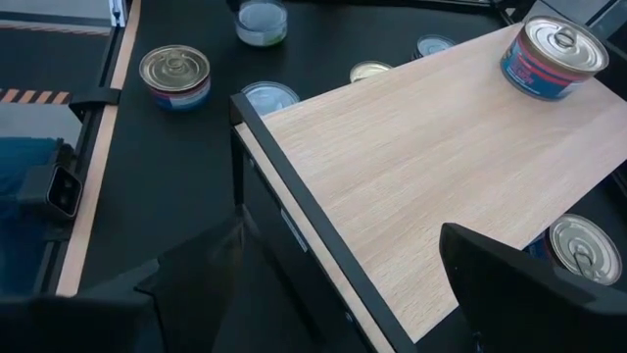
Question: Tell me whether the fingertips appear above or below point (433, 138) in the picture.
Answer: below

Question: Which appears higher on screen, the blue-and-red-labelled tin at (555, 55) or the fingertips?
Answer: the blue-and-red-labelled tin at (555, 55)

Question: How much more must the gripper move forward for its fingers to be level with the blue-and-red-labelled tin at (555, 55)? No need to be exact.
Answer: 23 centimeters

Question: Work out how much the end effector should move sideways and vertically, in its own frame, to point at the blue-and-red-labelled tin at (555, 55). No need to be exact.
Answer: 22 centimeters to the right, 6 centimeters up

